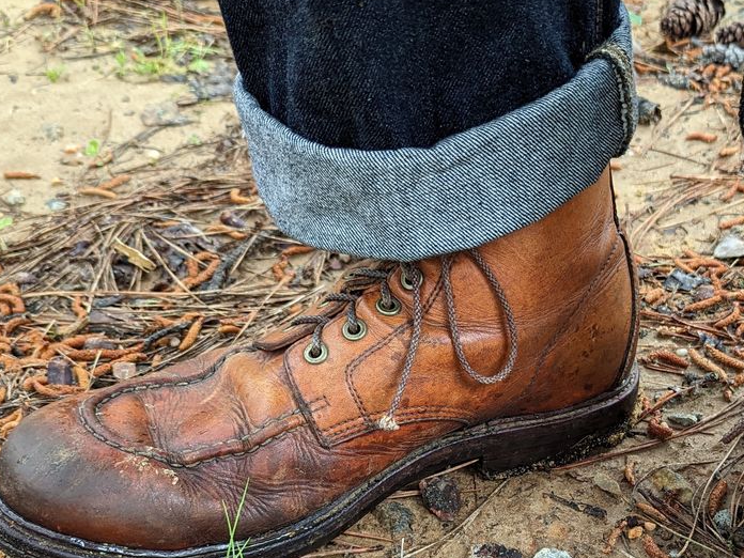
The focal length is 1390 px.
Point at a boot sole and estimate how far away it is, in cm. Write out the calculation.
Location: (324, 523)
Edge pixels: (6, 554), (625, 425)
Size in pixels = sqrt((625 - 6)^2 + (554 - 425)^2) = 632 px
Actual size ≈ 27.2 cm
Depth = focal length * actual size / size in pixels = 1390 * 27.2 / 632 = 59.8 cm
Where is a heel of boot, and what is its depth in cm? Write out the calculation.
Location: (559, 431)
Edge pixels: (480, 462), (635, 402)
Size in pixels = sqrt((635 - 480)^2 + (462 - 402)^2) = 166 px
Actual size ≈ 7.6 cm
Depth = focal length * actual size / size in pixels = 1390 * 7.6 / 166 = 63.6 cm
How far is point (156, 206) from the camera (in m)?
0.837
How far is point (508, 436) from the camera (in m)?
0.625
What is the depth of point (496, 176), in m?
0.534
